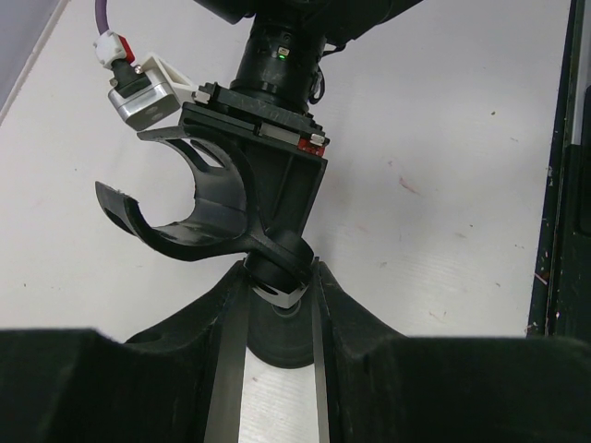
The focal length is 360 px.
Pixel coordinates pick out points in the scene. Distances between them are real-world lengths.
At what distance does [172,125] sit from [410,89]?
1.026 ft

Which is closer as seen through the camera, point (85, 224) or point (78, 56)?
point (85, 224)

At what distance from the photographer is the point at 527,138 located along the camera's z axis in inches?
17.25

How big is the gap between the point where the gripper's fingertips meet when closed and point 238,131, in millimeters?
119

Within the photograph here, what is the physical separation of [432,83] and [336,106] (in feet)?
0.422

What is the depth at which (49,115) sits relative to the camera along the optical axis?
19.28 inches

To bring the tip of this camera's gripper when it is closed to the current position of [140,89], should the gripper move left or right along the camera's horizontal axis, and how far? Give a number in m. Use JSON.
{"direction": "left", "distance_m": 0.102}

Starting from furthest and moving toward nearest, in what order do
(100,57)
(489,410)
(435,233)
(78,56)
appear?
(78,56) → (435,233) → (100,57) → (489,410)

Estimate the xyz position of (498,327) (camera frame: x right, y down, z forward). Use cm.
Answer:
(21.5, 10.9, 38.5)

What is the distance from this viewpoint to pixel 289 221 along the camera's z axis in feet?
0.829

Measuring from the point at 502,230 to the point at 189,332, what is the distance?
422mm

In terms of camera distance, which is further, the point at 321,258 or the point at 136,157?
the point at 136,157

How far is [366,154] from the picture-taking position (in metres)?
0.445

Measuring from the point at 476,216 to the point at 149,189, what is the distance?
0.397m

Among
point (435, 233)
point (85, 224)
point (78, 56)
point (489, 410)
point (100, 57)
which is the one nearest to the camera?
point (489, 410)

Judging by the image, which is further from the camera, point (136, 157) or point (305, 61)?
point (136, 157)

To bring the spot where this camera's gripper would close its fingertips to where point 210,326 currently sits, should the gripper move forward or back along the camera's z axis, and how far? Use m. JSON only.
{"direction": "back", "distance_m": 0.067}

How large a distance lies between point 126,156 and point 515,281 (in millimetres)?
492

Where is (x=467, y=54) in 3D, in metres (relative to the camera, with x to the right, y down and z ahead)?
(0.225, -0.226, 0.473)

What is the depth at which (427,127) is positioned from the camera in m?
0.450

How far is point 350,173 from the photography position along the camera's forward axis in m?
0.441

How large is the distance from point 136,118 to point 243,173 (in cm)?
18.3

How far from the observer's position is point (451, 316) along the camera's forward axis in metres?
0.391

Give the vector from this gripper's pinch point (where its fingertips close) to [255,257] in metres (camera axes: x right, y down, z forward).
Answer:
(-0.008, -0.008, -0.025)

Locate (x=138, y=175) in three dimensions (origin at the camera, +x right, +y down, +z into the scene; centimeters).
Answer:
(-20.2, -6.4, 45.7)

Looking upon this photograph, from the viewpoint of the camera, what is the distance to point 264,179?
0.244 meters

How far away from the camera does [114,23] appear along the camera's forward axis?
52.4cm
